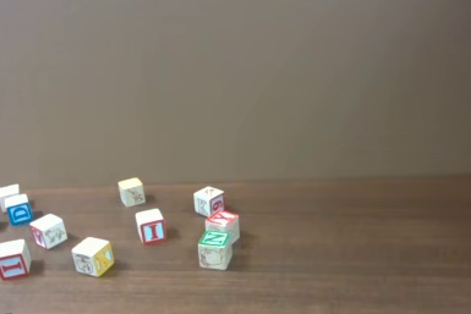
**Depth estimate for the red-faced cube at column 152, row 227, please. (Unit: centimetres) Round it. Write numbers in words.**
Forty-eight centimetres

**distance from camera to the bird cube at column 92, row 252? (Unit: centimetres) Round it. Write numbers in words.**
Forty-two centimetres

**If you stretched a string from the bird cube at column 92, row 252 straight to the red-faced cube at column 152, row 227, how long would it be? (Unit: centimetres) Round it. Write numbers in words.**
Eight centimetres

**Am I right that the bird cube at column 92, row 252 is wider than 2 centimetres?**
Yes

